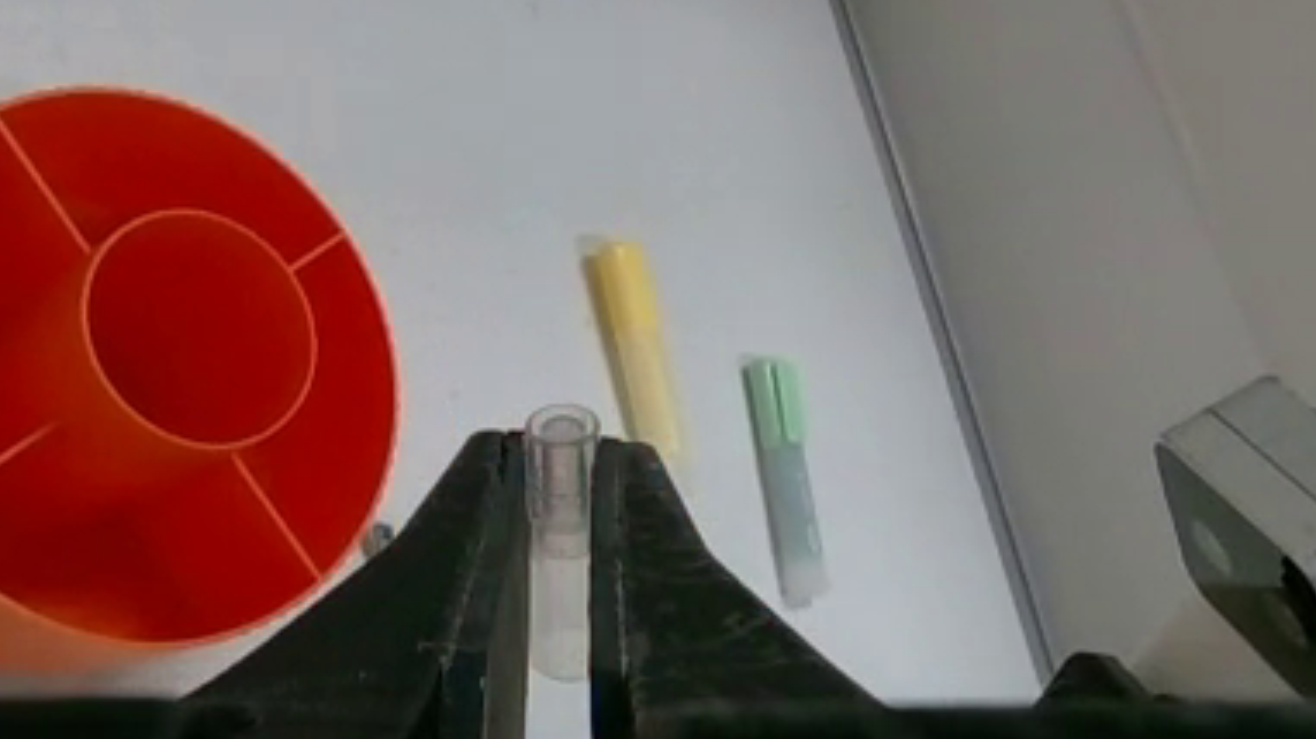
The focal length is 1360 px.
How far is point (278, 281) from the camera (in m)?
0.35
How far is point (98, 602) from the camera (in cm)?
38.9
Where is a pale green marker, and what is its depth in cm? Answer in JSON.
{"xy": [771, 381], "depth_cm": 66.5}
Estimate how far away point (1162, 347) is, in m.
0.80
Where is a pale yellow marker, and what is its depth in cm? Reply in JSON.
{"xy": [620, 271], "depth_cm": 60.4}
